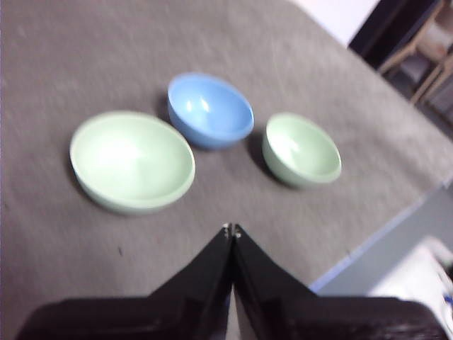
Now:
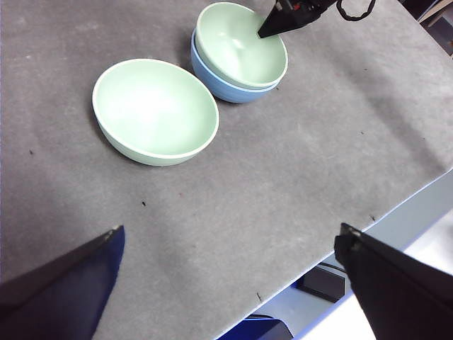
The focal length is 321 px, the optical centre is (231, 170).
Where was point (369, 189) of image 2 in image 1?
[344, 227]
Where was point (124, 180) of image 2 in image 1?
[101, 230]
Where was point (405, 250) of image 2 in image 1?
[384, 286]
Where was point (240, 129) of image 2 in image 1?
[216, 175]
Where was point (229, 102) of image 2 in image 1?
[205, 149]
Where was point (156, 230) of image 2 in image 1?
[133, 279]
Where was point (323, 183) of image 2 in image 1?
[300, 223]
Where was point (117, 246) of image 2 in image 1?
on the gripper
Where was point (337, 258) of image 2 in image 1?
on the gripper
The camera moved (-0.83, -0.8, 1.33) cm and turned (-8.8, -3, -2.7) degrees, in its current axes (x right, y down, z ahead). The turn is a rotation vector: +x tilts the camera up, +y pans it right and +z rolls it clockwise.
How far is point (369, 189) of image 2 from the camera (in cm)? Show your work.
Same point in image 1: (344, 227)
Lens distortion: small
Without the rotation = (344, 227) rotated by (8.8, 3, 2.7) degrees = (360, 183)
Disparity in x = 360 − 369 = -9 px, too small to triangulate
Depth ≈ 49.6 cm
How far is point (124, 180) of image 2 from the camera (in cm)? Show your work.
Same point in image 1: (101, 230)
Lens distortion: small
Without the rotation = (101, 230) rotated by (8.8, 3, 2.7) degrees = (121, 174)
Disparity in y = 174 − 180 = -6 px, too small to triangulate
Depth ≈ 35.7 cm
